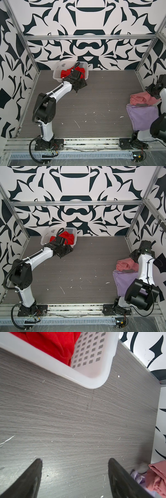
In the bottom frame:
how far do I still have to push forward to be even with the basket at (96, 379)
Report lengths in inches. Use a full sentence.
The axial distance from the jaws to the basket at (96, 379) is 2.9 inches.

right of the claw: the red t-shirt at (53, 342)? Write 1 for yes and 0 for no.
0

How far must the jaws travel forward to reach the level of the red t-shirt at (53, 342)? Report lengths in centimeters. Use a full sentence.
The red t-shirt at (53, 342) lies ahead of the gripper tips, along the gripper axis, by 12.6 centimeters.

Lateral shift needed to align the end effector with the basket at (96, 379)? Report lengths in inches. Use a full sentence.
Laterally, the basket at (96, 379) lies away from the gripper tips by 1.3 inches to the right.

